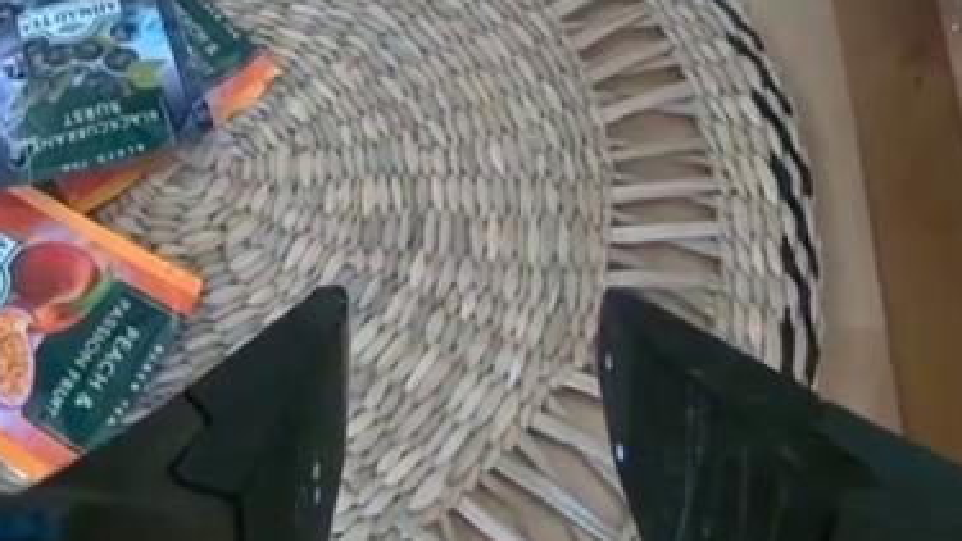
**Question:** Let me know if the wooden box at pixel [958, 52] or the pale beige woven tray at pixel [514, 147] is nearer to the fingertips.
**Answer:** The pale beige woven tray, it's closer.

